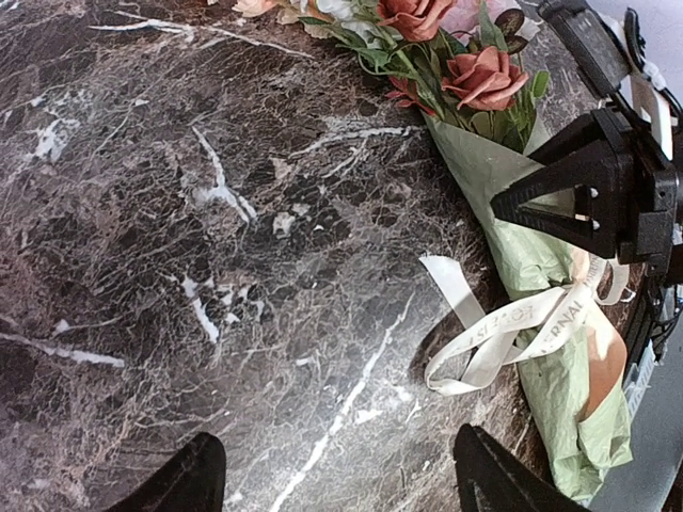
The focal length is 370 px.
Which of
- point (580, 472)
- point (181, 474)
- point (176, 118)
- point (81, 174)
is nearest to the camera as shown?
point (181, 474)

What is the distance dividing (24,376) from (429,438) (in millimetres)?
262

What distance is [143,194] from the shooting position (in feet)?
0.620

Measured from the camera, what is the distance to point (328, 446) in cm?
20.5

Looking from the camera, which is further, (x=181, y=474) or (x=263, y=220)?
(x=263, y=220)

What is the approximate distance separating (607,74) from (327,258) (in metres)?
0.186

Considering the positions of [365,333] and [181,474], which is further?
[365,333]

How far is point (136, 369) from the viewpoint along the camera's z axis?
0.568 ft

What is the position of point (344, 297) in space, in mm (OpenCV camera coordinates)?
(7, 24, 224)

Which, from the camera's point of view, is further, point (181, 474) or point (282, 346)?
point (282, 346)

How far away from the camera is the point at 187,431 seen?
17.7cm

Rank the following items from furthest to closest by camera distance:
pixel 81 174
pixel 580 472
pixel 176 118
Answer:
pixel 580 472 → pixel 176 118 → pixel 81 174

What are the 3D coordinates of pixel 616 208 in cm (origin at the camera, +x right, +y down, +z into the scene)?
(14.3, -2.5, 14.5)

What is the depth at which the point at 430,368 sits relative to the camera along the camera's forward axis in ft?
0.753

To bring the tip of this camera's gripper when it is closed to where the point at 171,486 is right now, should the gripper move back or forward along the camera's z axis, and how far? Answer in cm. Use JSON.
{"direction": "back", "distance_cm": 3.0}

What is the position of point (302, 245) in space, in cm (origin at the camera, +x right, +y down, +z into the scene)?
(-1.8, -0.7, 21.9)

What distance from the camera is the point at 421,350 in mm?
238

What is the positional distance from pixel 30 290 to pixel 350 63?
268 millimetres

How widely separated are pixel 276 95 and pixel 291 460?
233 mm

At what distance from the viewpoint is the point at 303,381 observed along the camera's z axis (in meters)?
0.206

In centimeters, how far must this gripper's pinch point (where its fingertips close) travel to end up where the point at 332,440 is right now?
12.8

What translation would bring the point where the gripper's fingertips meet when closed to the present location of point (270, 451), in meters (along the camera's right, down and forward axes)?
(-0.039, 0.060, 0.099)

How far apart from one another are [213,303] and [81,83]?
6.68 inches

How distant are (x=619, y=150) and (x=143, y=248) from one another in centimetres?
25.2

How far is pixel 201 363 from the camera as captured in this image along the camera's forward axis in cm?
18.7

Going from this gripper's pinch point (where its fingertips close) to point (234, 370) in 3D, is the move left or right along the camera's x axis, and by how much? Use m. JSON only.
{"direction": "left", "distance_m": 0.057}

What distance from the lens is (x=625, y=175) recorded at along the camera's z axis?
13.3cm
